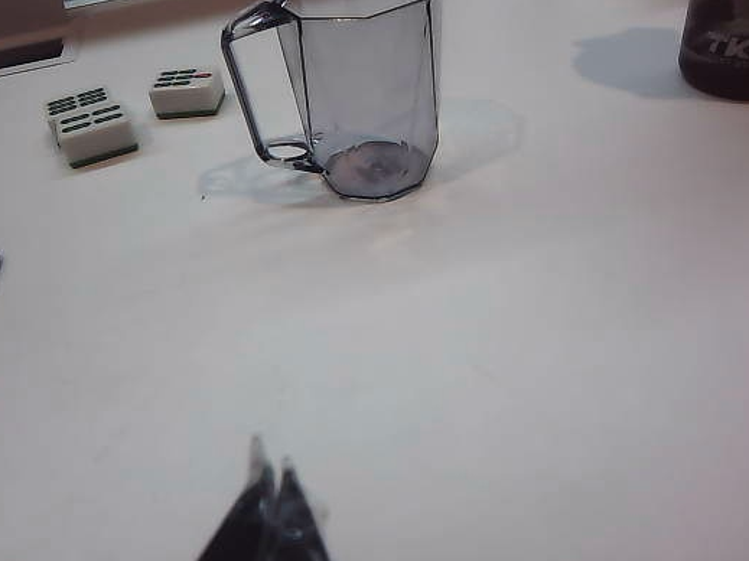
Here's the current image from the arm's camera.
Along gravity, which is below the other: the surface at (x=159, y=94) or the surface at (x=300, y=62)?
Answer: It's the surface at (x=159, y=94).
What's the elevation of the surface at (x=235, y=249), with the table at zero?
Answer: It's 0.0 cm up.
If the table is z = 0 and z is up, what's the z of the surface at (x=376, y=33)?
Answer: It's 9.5 cm up.
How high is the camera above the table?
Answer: The camera is at 20.4 cm.
